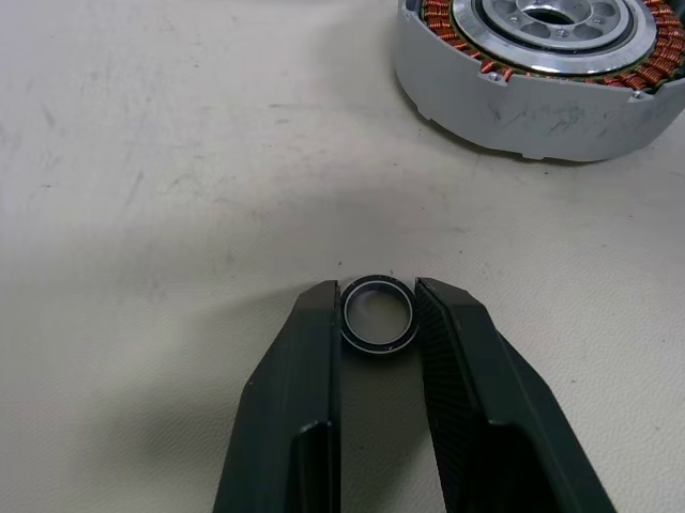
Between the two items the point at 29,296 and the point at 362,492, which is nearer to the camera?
the point at 362,492

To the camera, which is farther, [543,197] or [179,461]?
[543,197]

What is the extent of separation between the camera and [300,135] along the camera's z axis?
0.134 meters

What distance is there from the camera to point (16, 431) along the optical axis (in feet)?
0.296

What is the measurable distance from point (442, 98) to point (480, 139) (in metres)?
0.016

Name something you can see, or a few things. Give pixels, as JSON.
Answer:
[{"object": "small dark ring", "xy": [379, 340]}]

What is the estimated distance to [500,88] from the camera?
10.6 centimetres

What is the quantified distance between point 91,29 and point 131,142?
7.3 cm

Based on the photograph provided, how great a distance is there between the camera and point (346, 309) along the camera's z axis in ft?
0.324

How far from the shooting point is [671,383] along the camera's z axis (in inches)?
3.65

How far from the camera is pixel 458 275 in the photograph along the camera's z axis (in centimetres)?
10.7

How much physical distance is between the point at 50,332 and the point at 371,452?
82 millimetres

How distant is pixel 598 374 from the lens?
94 mm

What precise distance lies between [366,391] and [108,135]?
0.116 meters

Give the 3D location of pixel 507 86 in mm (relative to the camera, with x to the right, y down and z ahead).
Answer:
(41, -43, 104)

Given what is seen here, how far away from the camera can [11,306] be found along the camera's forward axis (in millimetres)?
105

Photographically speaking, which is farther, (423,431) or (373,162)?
(373,162)

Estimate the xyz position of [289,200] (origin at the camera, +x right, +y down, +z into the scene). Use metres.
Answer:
(-0.015, -0.016, 0.120)
